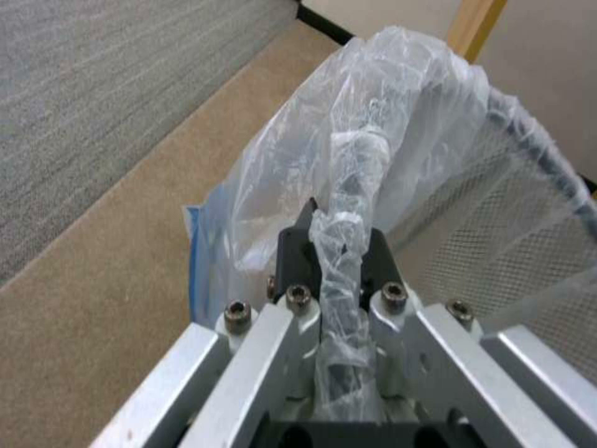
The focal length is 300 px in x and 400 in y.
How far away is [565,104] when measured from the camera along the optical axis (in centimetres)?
113.4

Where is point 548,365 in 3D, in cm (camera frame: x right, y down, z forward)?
(5.9, 2.5, 7.1)

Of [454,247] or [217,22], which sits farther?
[217,22]

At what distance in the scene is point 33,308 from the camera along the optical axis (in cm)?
43.5

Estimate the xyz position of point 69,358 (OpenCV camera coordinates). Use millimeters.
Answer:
(-319, 141, 415)

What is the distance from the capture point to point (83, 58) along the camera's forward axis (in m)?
0.765

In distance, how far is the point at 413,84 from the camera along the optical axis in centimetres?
13.4

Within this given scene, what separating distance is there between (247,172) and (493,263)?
0.178 m

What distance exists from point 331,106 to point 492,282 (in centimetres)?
16.1

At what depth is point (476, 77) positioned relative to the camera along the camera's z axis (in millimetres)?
155

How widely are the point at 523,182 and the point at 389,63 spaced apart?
117mm

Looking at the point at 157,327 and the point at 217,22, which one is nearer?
the point at 157,327

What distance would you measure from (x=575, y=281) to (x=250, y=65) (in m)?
0.973

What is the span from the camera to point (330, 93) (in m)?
0.143

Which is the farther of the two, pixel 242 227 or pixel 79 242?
pixel 79 242

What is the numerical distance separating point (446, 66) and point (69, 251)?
580 millimetres

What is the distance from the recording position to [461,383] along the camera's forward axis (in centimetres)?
6.9

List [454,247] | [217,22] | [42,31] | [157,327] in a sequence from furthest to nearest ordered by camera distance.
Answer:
[217,22] > [42,31] > [157,327] > [454,247]

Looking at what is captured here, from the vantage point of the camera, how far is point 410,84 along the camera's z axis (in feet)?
0.438

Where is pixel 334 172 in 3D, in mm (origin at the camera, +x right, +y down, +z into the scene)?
(14, -15, 120)

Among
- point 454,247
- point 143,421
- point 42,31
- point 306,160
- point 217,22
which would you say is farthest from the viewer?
point 217,22

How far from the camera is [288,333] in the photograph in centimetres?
8.1

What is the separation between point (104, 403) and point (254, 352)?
43.3cm
